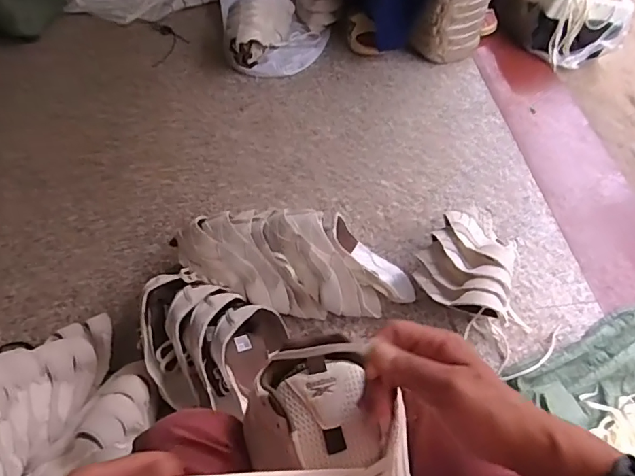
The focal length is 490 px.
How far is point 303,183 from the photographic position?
1141mm

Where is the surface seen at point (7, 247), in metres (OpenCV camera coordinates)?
(-0.630, 0.019, 0.989)

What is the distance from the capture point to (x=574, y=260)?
1.032m

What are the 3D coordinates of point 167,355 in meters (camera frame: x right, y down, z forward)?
(-0.254, 0.200, 0.825)

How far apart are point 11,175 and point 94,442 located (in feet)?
2.220

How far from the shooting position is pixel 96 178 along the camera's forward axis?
1113mm

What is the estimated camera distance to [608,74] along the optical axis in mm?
1514

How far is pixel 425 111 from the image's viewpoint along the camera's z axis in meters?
1.298

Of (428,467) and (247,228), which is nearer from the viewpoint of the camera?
(428,467)

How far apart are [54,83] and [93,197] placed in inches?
16.96

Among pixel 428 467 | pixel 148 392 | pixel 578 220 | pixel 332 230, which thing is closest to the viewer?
pixel 428 467

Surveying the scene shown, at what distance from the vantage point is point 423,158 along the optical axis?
119.4 centimetres

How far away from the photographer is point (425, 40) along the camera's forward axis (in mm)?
1359

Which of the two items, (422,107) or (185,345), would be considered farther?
(422,107)

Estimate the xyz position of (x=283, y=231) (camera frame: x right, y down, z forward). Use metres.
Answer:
(-0.060, -0.012, 0.870)

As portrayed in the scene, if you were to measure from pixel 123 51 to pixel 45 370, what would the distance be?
97.7 centimetres

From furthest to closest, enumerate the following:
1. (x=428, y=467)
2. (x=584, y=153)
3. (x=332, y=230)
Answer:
(x=584, y=153)
(x=332, y=230)
(x=428, y=467)

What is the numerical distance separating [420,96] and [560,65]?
1.548ft

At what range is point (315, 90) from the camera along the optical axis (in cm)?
133.2

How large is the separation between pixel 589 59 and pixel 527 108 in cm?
35.3

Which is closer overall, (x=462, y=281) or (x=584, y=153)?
(x=462, y=281)

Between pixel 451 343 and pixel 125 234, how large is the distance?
2.845 feet

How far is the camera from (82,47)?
1384 millimetres
